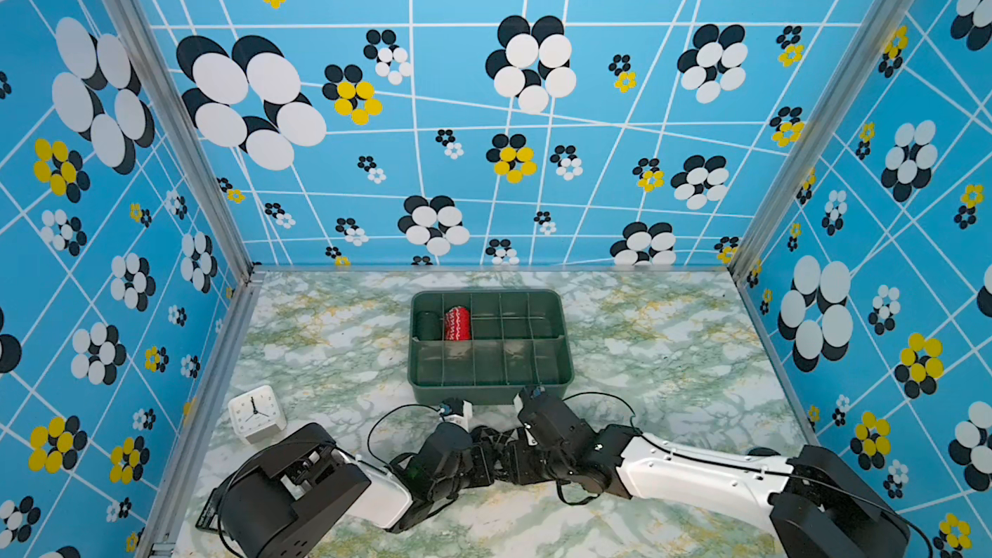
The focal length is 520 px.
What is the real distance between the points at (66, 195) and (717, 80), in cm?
105.7
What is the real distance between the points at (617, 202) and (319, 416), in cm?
77.3
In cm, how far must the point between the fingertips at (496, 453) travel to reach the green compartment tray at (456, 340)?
23.6
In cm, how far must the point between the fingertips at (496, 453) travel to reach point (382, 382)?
27.0
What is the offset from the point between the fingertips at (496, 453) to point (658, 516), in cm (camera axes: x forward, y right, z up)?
-5.9, 26.7, -9.0
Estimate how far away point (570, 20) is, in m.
0.850
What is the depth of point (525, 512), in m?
0.870
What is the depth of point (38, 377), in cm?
67.8
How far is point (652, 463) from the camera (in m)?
0.579
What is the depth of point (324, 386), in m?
1.028
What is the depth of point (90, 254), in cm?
76.3
